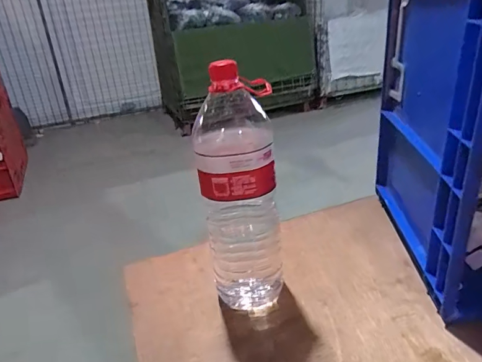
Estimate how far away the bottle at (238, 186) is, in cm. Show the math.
Endpoints: (229, 59), (243, 311)
Physical size ≈ 33.8 cm
Apparent size = sqrt((243 - 229)^2 + (311 - 59)^2) = 252 px
Focal length ≈ 390 px
Distance from the camera = focal length * physical size / apparent size = 390 * 33.8 / 252 = 52.3 cm
